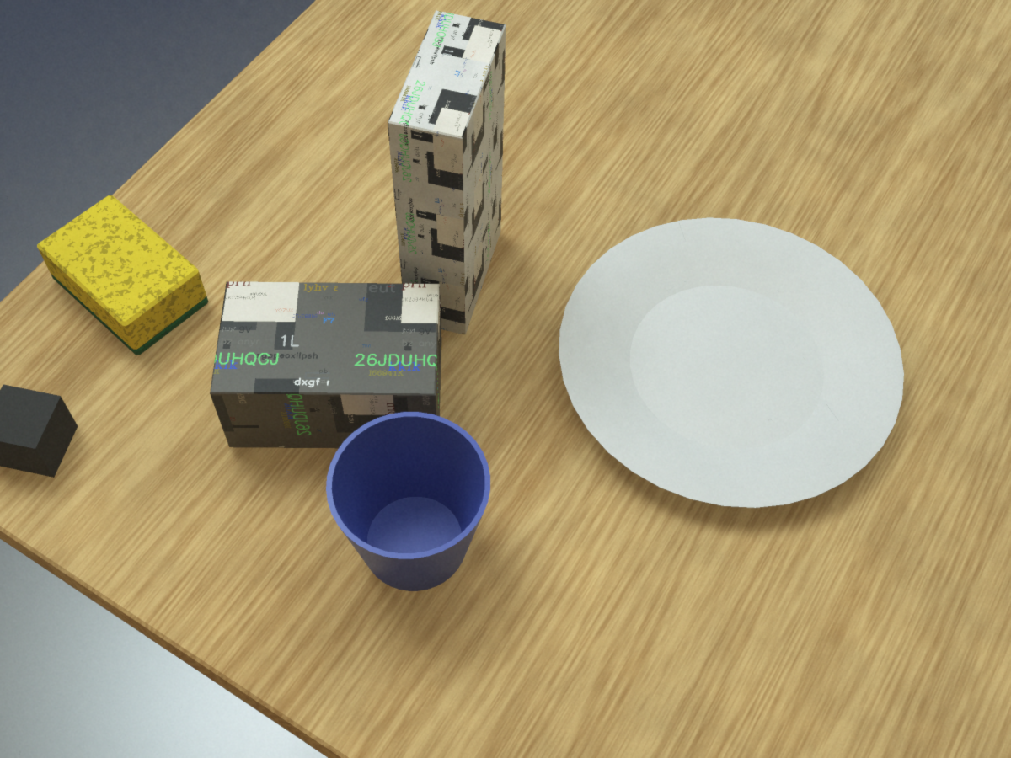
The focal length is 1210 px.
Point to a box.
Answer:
(323, 360)

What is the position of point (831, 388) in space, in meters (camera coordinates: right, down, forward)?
(0.210, 0.006, 0.779)

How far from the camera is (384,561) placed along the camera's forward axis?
0.646 meters

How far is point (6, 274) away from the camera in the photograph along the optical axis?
1859mm

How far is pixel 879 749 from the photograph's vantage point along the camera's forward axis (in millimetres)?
664

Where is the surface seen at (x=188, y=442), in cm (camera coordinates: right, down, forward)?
(-19.8, 4.0, 75.6)

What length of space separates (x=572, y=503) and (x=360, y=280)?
0.217 metres

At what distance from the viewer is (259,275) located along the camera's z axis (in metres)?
0.825

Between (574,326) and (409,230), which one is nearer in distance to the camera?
(409,230)

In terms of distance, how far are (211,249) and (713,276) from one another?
0.345 metres

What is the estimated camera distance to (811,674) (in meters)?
0.686

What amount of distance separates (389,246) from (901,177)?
37.6cm

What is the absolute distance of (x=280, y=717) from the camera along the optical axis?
0.669m

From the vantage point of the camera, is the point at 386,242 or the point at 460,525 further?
the point at 386,242

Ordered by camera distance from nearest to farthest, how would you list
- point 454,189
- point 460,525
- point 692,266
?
1. point 454,189
2. point 460,525
3. point 692,266

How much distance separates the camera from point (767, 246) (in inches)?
32.60

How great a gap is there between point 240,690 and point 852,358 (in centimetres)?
43.2

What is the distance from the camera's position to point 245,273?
82.6 centimetres
